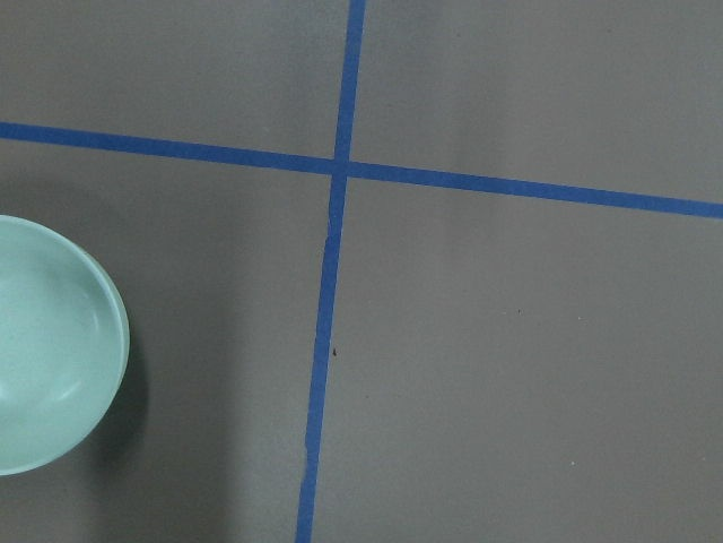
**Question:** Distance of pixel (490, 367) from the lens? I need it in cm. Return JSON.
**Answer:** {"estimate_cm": 35.3}

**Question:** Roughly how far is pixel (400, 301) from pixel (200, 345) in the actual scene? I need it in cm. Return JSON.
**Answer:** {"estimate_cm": 13.3}

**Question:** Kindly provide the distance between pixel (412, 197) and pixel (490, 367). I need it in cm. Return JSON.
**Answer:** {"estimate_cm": 12.6}

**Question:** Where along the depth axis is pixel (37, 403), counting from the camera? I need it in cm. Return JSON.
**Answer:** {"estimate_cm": 32.0}

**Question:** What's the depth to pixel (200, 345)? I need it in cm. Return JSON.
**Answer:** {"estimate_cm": 33.5}

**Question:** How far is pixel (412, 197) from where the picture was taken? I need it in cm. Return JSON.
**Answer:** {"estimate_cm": 34.3}

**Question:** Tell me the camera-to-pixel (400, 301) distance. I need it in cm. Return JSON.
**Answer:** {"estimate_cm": 34.5}

